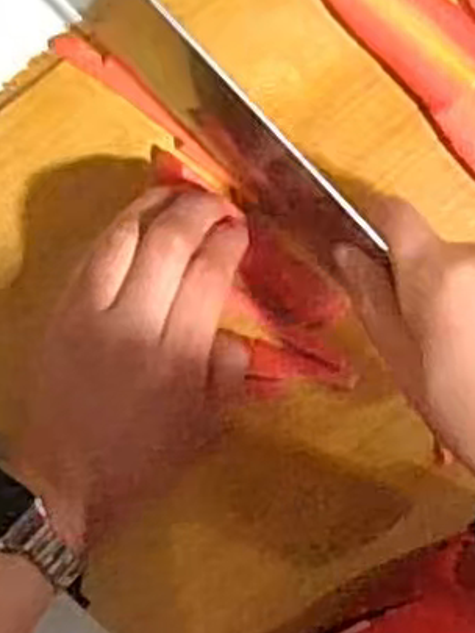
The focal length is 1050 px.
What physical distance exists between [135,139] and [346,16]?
0.348 ft

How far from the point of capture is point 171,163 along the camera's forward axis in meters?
0.468

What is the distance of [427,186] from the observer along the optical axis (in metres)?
0.474

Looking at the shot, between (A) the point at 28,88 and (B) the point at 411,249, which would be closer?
(B) the point at 411,249

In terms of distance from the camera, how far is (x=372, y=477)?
18.89 inches

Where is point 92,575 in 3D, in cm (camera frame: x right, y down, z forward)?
(-6.5, 11.7, 47.4)

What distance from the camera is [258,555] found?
18.93 inches

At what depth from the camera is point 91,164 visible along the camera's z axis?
47.0cm

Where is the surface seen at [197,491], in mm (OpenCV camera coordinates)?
(-18, 80, 475)

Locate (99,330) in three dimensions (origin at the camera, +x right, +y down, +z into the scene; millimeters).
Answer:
(-54, 6, 415)

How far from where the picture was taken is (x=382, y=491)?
0.480 m

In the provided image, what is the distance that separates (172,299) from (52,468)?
0.089 meters

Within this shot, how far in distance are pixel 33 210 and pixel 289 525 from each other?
0.183 metres

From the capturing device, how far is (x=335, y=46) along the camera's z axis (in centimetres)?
47.1

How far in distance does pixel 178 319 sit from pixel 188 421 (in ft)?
0.138

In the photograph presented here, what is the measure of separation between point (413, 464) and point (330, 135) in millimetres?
154

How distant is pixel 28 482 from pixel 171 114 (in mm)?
168

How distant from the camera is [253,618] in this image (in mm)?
482

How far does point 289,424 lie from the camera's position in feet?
1.566
